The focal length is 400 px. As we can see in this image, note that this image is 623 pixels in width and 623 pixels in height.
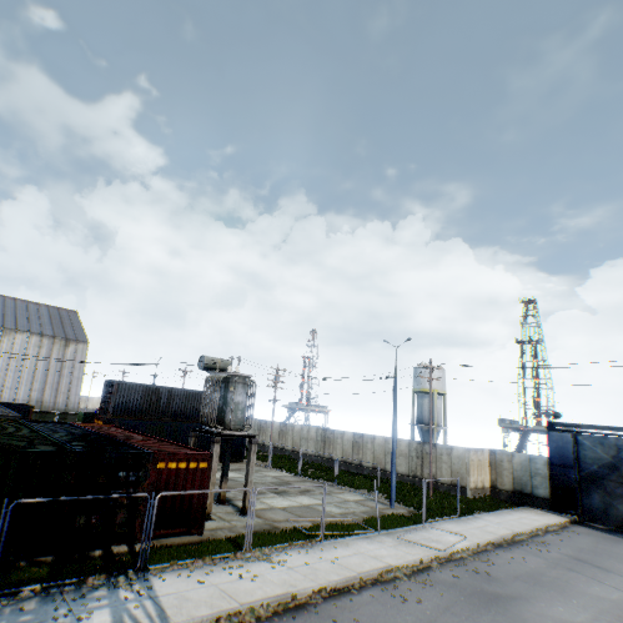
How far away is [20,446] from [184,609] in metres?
7.95

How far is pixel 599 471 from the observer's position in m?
28.8

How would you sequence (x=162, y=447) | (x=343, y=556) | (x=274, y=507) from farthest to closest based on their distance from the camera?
1. (x=274, y=507)
2. (x=162, y=447)
3. (x=343, y=556)

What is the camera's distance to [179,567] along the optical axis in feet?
38.8

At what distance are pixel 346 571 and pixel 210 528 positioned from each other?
5.88 m

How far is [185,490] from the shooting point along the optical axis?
1501cm

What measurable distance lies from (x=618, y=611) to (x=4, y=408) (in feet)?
123

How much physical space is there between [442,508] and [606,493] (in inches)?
456

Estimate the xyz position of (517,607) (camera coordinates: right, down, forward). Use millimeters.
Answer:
(6290, 9202, 13113)

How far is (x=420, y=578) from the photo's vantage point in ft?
47.2

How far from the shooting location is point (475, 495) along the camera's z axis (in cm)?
3129

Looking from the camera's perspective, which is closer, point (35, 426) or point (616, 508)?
point (35, 426)

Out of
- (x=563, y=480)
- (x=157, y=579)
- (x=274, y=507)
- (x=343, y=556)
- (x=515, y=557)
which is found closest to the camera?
(x=157, y=579)

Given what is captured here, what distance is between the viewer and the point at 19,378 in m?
45.4

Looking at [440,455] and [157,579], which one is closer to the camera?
[157,579]

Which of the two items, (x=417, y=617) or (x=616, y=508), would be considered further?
(x=616, y=508)

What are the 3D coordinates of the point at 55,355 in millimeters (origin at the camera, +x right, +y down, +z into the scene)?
(-33519, 5802, 49260)

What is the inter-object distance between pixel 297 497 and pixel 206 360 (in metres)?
10.3

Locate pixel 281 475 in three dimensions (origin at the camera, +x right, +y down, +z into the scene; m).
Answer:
(-2.57, 13.09, 31.85)

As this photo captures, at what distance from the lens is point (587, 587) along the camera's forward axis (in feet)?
51.8

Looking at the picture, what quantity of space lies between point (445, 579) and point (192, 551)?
29.2ft

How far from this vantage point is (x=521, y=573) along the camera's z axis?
1634cm

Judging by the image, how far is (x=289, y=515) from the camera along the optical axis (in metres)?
19.9
